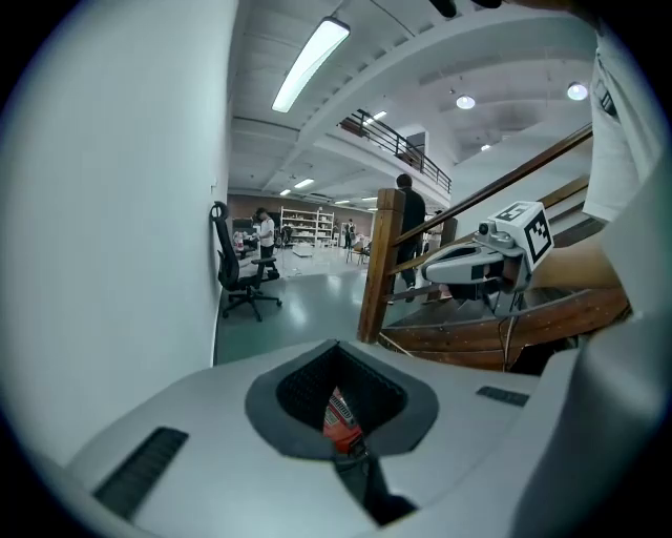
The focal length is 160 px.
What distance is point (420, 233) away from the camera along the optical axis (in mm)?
931

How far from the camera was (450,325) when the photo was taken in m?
0.832

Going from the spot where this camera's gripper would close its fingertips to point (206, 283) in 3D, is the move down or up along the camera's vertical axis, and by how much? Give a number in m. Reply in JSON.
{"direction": "down", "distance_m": 0.085}

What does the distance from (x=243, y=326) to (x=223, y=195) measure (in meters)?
1.983

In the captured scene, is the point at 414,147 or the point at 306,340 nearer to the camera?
the point at 306,340

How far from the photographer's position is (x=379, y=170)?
126.91 inches

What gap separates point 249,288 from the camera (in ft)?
5.331

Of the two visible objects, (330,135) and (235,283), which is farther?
(330,135)

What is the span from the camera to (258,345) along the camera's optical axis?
116.1 cm

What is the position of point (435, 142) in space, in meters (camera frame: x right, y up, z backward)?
(3.663, 4.555, -4.378)

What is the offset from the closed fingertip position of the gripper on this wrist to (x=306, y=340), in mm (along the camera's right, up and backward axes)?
(-273, -617, -1200)

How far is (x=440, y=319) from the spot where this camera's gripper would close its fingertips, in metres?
1.276

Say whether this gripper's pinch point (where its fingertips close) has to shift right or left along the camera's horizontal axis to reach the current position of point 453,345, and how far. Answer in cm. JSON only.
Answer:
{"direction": "right", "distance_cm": 74.0}

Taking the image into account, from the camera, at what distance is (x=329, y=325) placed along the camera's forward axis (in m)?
1.590

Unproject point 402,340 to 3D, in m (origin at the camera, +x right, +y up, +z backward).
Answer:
(0.536, -0.607, -1.144)

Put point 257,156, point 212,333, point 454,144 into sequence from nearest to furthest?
point 212,333, point 257,156, point 454,144

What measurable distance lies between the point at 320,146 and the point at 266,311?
275.3cm

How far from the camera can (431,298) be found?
208.5 centimetres

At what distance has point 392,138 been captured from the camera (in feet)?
10.808

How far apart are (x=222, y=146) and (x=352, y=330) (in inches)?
100.79

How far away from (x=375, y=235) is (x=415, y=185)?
396.8 cm

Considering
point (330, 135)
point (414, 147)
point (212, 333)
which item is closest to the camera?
point (212, 333)

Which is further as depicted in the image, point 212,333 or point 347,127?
point 347,127

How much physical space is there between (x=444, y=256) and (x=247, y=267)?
1.587 metres

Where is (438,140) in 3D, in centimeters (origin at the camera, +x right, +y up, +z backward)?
(385.9, 473.0, -439.6)

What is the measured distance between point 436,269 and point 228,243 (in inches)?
59.47

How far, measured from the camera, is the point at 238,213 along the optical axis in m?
4.904
